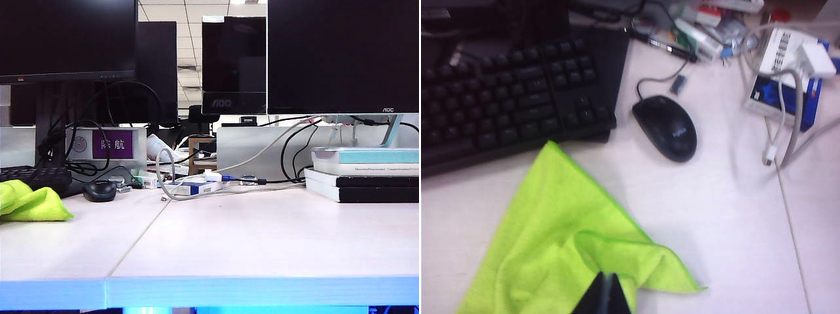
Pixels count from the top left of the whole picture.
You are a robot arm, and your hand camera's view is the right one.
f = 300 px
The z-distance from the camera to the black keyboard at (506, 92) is 36.7 cm.
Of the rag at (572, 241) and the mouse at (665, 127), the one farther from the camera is the mouse.
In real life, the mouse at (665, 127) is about 10.5 cm long.
